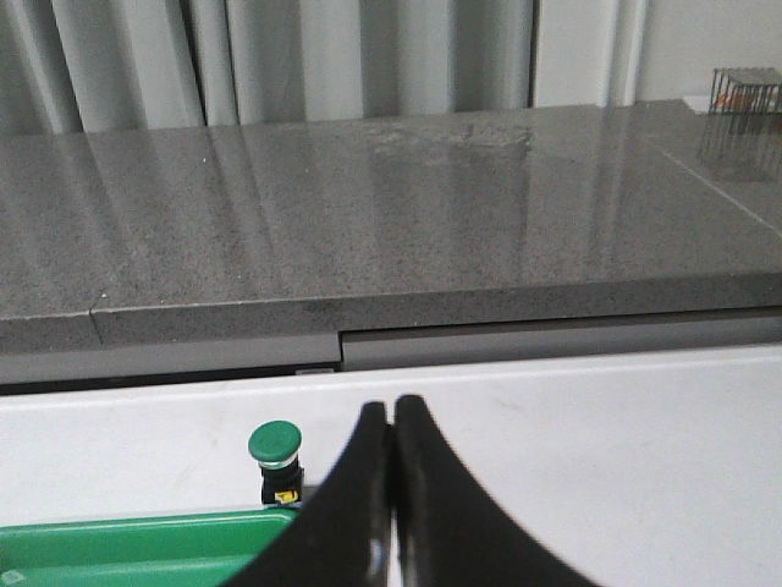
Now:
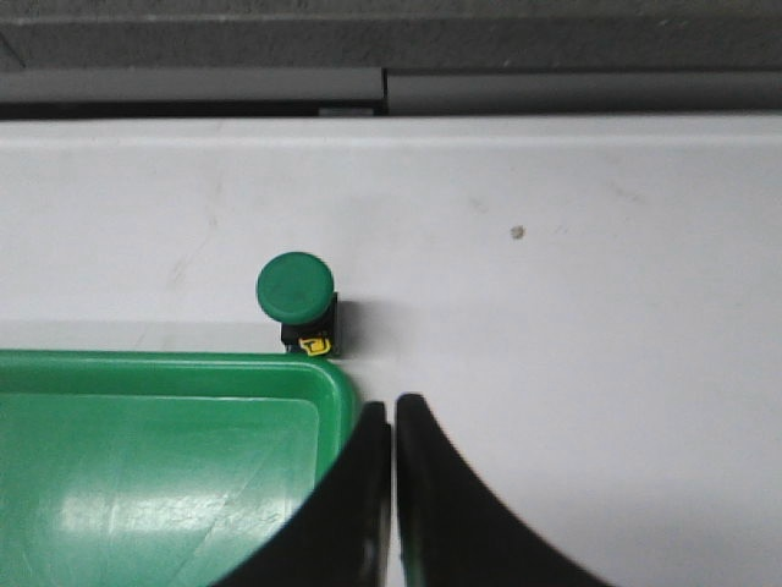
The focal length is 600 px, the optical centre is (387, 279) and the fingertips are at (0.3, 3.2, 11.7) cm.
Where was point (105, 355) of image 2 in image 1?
[127, 521]
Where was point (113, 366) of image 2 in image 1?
[131, 529]
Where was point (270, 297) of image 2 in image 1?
[258, 446]
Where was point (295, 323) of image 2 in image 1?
[273, 465]
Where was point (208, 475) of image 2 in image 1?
out of view
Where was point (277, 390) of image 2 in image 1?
[257, 545]
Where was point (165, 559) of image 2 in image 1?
out of view
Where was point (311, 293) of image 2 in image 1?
[286, 441]
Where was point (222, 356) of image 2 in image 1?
[217, 514]
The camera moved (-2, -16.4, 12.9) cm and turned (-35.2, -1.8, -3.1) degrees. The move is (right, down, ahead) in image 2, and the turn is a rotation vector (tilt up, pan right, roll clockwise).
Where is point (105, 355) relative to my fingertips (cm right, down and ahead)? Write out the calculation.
In image 1: (127, 521)
Lens distortion: small
Without the rotation = (127, 521) rotated by (35.2, 1.8, 3.1) degrees = (157, 124)
Disparity in y = 124 − 355 = -231 px
Pixels from centre = 124 − 279 = -155 px
Depth = (focal length × move down − pixels from centre × move ahead) / disparity = (600 × (-16.4) − (-155) × 12.9) / (-231) = (-9840 − (-1999.5)) / (-231) = -7840.5 / (-231) = 33.9 cm
Right of the camera ≈ -15.7 cm
Down from the camera ≈ 4.2 cm
Offset = (right, down, depth) − fingertips = (-15.7, 4.2, 33.9) − (0.3, 3.2, 11.7) = (-16.0, 1.0, 22.2) cm
Between the fingers? no
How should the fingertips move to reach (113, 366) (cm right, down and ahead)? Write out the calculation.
In image 1: (131, 529)
Lens distortion: small
Without the rotation = (131, 529) rotated by (35.2, 1.8, 3.1) degrees = (163, 132)
Disparity in y = 132 − 366 = -234 px
Pixels from centre = 132 − 279 = -147 px
Depth = (focal length × move down − pixels from centre × move ahead) / disparity = (600 × (-16.4) − (-147) × 12.9) / (-234) = (-9840 − (-1896.3)) / (-234) = -7943.7 / (-234) = 33.9 cm
Right of the camera ≈ -15.3 cm
Down from the camera ≈ 4.9 cm
Offset = (right, down, depth) − fingertips = (-15.3, 4.9, 33.9) − (0.3, 3.2, 11.7) = (-15.6, 1.7, 22.2) cm
Between the fingers? no
